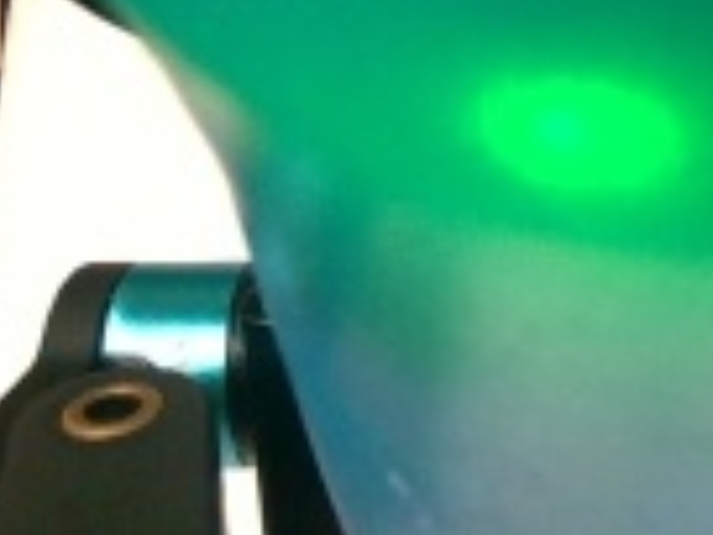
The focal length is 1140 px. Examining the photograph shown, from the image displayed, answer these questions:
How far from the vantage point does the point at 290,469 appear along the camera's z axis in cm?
9.2

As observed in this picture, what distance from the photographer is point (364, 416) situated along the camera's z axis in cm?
7.0

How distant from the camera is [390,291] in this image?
0.191 feet

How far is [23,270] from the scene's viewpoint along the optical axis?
24.7 centimetres

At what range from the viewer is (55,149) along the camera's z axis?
0.855 feet

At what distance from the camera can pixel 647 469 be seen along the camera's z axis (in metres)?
0.061

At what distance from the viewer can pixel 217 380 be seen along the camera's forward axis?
0.285 feet

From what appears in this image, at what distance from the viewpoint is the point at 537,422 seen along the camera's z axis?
2.40 inches

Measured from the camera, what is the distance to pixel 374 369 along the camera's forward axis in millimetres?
65
